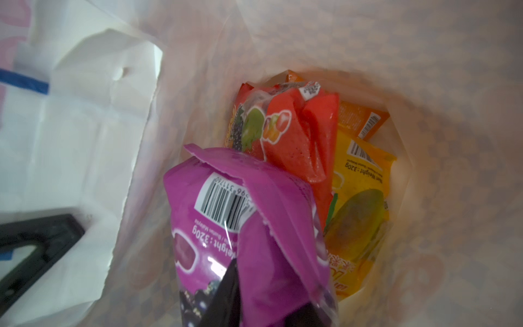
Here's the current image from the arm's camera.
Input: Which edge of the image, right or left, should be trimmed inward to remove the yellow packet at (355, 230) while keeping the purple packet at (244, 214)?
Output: right
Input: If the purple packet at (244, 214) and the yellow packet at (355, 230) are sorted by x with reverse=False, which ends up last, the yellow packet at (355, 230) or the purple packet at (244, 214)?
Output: the yellow packet
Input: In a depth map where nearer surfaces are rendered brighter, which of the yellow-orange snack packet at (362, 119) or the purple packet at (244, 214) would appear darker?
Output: the yellow-orange snack packet
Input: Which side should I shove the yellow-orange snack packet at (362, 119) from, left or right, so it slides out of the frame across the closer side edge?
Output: left
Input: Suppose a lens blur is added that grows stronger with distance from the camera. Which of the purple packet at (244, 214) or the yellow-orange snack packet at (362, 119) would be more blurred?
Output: the yellow-orange snack packet
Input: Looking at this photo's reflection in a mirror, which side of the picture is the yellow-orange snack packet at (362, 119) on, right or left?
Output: left
